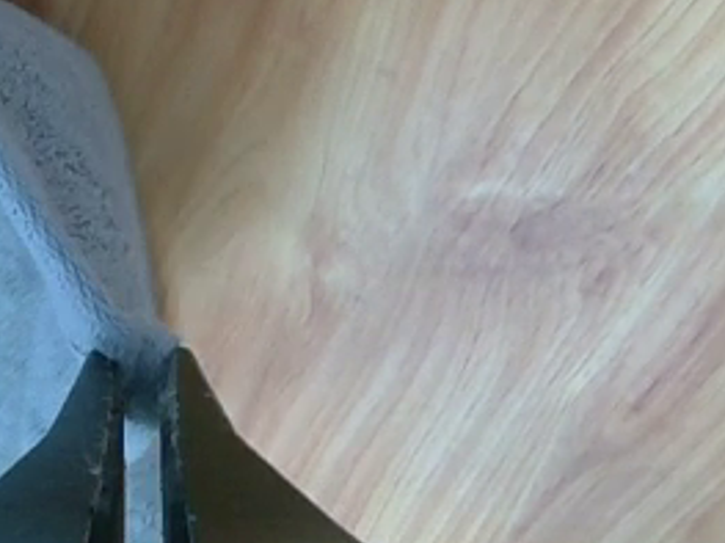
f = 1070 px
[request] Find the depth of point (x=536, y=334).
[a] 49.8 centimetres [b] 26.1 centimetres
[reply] [b]
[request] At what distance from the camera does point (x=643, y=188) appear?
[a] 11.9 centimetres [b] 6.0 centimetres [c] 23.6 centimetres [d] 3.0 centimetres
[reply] [c]
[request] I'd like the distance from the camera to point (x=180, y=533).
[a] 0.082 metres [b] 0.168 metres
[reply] [a]
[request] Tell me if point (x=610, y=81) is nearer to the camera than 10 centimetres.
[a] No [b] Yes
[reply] [a]
